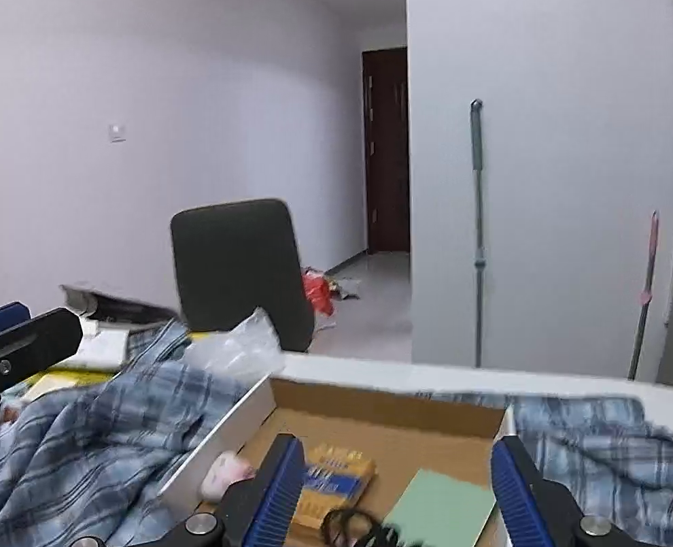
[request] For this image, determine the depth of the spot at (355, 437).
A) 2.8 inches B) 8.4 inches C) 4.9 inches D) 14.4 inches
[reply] D
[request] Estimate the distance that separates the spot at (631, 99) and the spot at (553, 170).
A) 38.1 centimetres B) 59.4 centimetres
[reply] A
